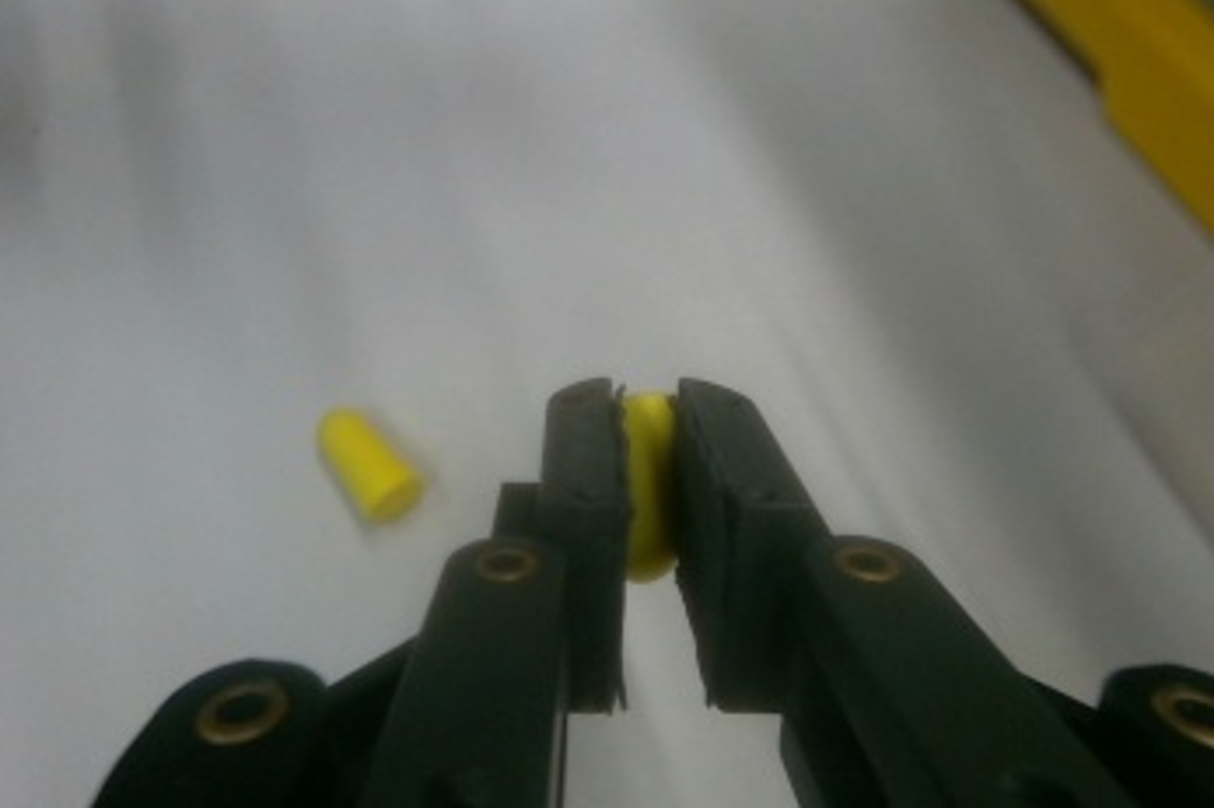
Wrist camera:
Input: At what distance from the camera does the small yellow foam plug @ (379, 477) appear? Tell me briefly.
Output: The estimated depth of the small yellow foam plug @ (379, 477) from the camera is 14.7 cm.
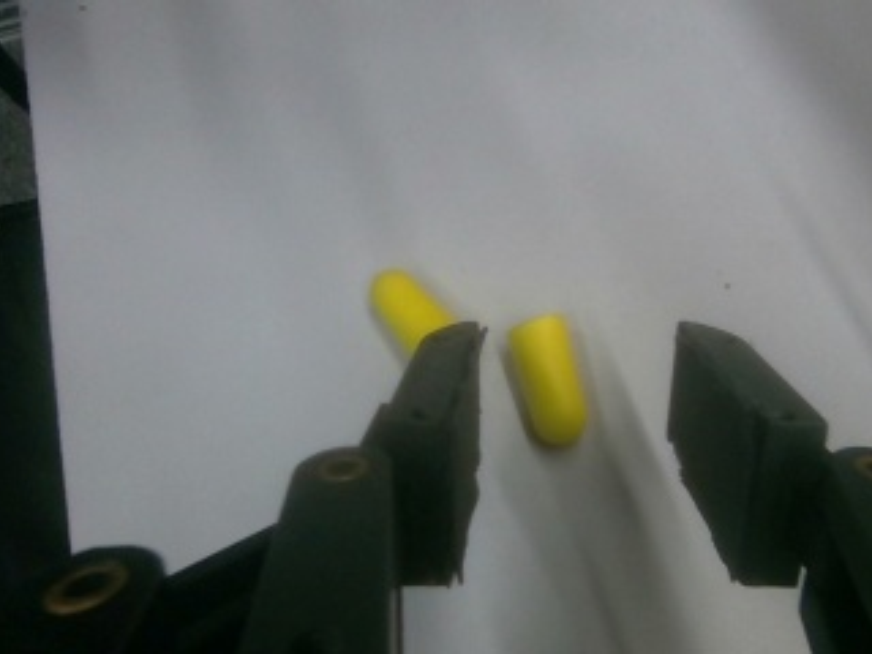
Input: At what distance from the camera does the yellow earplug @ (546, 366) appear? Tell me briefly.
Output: The estimated depth of the yellow earplug @ (546, 366) from the camera is 12.0 cm.
